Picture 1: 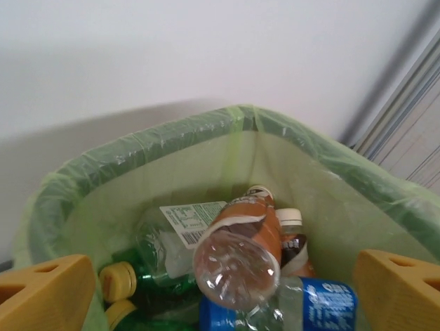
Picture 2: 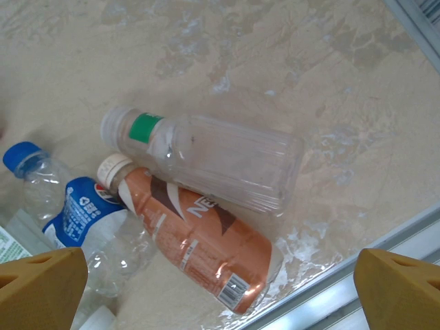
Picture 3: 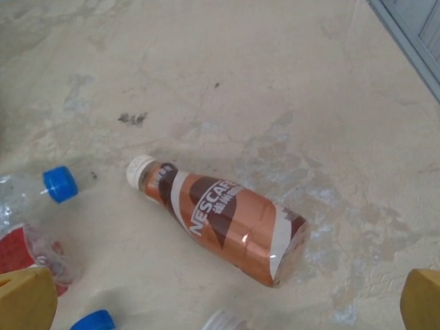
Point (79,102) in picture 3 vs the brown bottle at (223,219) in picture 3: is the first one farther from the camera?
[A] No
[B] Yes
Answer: [B] Yes
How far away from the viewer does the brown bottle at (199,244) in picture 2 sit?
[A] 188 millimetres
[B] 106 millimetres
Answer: [A] 188 millimetres
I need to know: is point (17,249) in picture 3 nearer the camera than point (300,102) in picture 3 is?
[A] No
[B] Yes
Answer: [B] Yes
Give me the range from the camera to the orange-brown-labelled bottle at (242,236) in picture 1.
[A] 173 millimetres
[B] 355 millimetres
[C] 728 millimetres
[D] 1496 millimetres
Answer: [A] 173 millimetres
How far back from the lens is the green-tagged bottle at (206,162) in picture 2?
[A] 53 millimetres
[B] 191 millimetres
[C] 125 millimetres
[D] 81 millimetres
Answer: [B] 191 millimetres
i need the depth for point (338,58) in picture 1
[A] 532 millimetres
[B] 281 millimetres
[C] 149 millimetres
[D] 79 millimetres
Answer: [A] 532 millimetres
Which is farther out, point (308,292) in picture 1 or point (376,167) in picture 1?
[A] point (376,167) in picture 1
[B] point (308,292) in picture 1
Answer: [A] point (376,167) in picture 1
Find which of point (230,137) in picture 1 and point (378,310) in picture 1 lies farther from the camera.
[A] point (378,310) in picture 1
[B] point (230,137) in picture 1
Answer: [B] point (230,137) in picture 1
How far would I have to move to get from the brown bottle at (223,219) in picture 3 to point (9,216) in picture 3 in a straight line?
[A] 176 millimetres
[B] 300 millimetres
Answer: [A] 176 millimetres
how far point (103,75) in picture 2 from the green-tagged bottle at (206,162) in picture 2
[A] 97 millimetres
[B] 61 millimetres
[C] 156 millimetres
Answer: [C] 156 millimetres
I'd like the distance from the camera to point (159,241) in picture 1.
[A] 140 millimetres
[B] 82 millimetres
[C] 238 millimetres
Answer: [C] 238 millimetres
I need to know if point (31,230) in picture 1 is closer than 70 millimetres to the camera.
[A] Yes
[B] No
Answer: [B] No
